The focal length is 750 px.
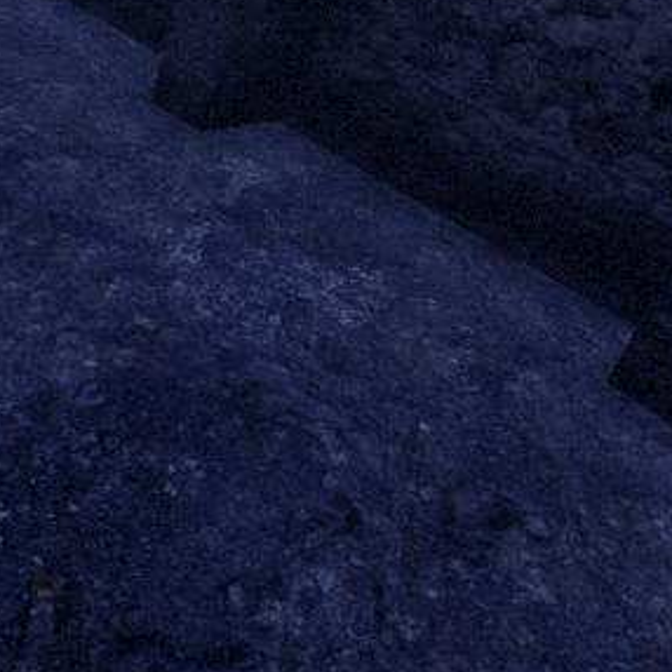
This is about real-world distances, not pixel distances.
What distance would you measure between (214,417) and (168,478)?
44 cm

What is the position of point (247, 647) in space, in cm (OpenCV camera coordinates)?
(-30, 100, 265)

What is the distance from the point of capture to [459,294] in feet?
17.6

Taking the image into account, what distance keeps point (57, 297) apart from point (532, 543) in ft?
8.30

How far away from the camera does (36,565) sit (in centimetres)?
260

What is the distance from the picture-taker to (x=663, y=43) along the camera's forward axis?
5206 millimetres

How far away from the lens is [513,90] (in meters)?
5.84

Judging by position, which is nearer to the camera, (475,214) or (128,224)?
(128,224)

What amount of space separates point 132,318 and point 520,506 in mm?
2099

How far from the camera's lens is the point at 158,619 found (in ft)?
8.57

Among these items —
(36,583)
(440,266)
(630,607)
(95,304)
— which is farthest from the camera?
(440,266)

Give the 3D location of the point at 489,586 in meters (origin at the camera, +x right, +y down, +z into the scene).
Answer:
(0.62, 0.99, 3.27)

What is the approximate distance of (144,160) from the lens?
5.32 meters

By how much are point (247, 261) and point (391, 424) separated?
4.78 feet

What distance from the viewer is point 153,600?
2656 millimetres

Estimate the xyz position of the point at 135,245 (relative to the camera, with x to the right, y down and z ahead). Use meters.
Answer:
(-1.19, -0.56, 4.37)

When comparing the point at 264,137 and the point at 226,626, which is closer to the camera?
the point at 226,626

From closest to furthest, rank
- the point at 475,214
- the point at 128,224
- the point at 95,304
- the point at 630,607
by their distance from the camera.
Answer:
1. the point at 630,607
2. the point at 95,304
3. the point at 128,224
4. the point at 475,214

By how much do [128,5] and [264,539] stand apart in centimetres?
650

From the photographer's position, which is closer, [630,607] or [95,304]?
[630,607]

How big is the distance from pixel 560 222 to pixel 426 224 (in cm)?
107

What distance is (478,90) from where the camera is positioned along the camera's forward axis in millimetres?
5984

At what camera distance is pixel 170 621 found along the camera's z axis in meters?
2.62
